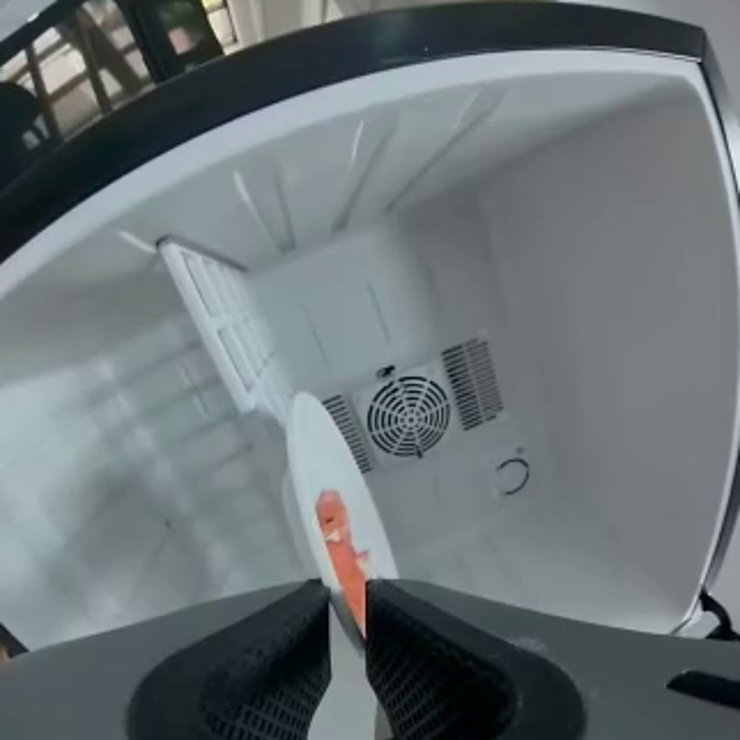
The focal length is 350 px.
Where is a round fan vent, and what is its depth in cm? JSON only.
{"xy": [410, 412], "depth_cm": 31.9}
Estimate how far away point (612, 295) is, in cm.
18.4
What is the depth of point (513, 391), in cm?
33.1
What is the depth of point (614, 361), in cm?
20.6
